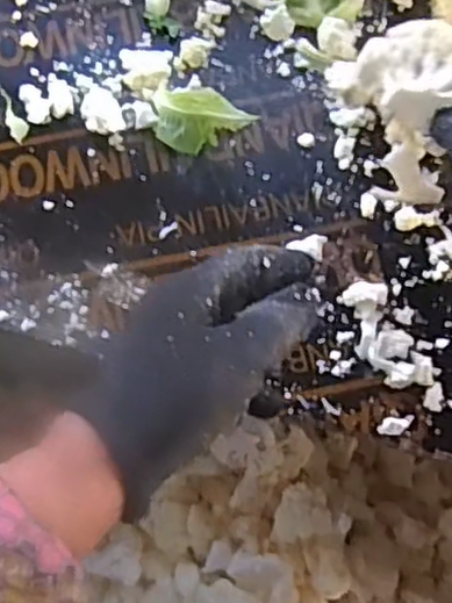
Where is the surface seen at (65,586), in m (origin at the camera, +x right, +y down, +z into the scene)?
(-0.061, 0.107, 0.284)

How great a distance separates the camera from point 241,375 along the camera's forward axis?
313 millimetres

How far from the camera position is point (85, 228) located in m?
0.463

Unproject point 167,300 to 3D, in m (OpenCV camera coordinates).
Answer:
(-0.026, -0.001, 0.332)

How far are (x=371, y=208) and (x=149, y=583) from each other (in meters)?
0.329

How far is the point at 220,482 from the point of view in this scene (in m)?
0.566

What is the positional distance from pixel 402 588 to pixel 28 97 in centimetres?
46.1

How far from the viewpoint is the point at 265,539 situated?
56.7cm

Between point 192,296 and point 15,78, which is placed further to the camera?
point 15,78

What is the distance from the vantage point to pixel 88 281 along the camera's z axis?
0.454 meters

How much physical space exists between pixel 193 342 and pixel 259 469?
27.7cm

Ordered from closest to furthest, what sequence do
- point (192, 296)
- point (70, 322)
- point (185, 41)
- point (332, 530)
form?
point (192, 296) → point (70, 322) → point (185, 41) → point (332, 530)

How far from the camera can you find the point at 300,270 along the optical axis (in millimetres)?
380

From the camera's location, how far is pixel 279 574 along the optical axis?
0.556 metres

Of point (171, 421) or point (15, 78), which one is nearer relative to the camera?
point (171, 421)

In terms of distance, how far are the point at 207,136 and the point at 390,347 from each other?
171 mm

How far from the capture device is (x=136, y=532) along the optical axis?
58.5 centimetres

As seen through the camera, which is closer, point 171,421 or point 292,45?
point 171,421

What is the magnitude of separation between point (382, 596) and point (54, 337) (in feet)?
1.114

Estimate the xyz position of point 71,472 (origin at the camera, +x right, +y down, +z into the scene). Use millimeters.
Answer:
(-61, 67, 296)

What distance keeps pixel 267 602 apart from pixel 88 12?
0.433 metres

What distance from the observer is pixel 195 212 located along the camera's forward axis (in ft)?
1.548

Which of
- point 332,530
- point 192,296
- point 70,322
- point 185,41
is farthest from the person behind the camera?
point 332,530
